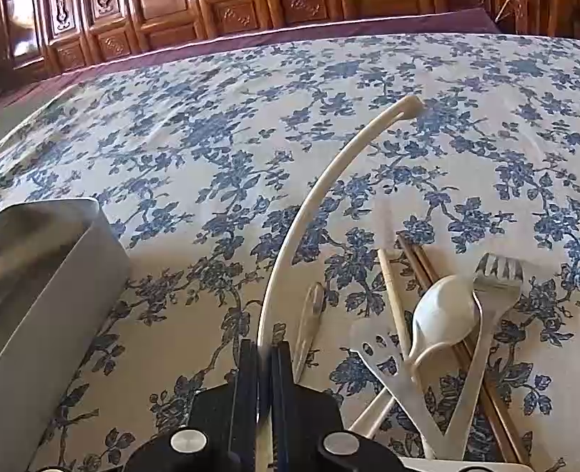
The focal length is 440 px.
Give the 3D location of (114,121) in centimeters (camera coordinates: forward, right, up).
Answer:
(53.9, -23.1, 15.3)

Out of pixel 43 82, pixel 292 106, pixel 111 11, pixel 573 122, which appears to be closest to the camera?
pixel 573 122

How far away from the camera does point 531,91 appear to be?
405 millimetres

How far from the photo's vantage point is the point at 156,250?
0.309 meters

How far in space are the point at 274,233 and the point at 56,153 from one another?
373mm

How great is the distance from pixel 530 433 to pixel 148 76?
2.366 feet

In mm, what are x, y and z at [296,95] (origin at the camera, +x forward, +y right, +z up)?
(480, 8, 158)

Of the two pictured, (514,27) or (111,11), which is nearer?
(514,27)

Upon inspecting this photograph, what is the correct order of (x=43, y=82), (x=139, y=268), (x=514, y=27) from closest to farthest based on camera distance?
(x=139, y=268) → (x=514, y=27) → (x=43, y=82)

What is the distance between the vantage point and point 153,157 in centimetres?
41.4

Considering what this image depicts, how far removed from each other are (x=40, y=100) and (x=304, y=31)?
715 millimetres

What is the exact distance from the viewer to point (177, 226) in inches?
12.79

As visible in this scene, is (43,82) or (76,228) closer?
(76,228)

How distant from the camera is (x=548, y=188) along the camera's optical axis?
0.282m

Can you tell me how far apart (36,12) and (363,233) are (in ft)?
5.921

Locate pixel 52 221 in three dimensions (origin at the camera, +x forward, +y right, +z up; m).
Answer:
(0.299, -0.179, 0.012)

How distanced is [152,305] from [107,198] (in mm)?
161

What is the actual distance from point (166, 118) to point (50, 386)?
1.214 feet

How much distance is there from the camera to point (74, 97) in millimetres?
699

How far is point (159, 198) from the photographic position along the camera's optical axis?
0.363 metres

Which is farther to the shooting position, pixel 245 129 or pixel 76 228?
pixel 245 129

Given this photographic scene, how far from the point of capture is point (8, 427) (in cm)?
17.4

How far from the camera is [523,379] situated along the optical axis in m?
0.182
